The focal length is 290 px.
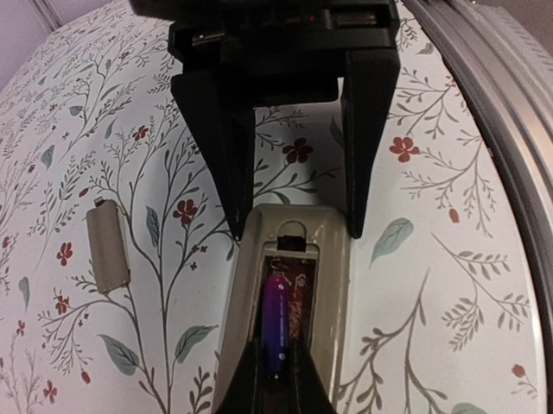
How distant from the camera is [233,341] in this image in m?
0.107

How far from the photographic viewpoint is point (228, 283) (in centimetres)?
13.8

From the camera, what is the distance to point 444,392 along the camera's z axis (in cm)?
9.6

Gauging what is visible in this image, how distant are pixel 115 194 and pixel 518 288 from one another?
0.806 feet

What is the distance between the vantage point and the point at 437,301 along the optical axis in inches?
4.58

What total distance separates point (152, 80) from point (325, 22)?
199mm

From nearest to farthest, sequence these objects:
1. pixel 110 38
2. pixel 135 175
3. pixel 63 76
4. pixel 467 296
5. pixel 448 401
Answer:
pixel 448 401 → pixel 467 296 → pixel 135 175 → pixel 63 76 → pixel 110 38

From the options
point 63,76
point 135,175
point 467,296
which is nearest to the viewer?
point 467,296

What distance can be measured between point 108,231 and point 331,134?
0.482 ft

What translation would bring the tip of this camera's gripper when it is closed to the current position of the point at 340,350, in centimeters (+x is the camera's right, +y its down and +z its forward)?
(2.6, 0.6, 0.9)

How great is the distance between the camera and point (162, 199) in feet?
0.557

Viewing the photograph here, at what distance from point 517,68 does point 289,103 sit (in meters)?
0.215

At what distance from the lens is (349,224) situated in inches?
5.02

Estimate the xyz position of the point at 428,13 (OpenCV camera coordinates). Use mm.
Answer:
(161, -199, 236)

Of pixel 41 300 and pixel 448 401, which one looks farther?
pixel 41 300

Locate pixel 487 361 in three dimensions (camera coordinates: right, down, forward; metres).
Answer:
(0.097, 0.073, 0.097)

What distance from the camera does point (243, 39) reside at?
0.103m

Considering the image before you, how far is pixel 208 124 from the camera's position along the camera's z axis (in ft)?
0.382

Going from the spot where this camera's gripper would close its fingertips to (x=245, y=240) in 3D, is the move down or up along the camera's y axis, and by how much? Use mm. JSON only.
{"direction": "up", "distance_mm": 36}

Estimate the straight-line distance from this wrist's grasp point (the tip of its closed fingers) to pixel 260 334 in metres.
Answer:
0.014

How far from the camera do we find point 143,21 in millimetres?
334

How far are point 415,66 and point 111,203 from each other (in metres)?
0.238

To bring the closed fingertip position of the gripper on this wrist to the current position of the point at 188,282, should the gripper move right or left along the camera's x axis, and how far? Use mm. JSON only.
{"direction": "left", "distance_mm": 44}

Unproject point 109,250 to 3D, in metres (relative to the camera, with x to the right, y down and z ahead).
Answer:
(-0.096, 0.028, 0.153)

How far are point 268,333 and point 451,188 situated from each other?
0.122 metres

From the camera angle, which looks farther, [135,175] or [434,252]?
[135,175]
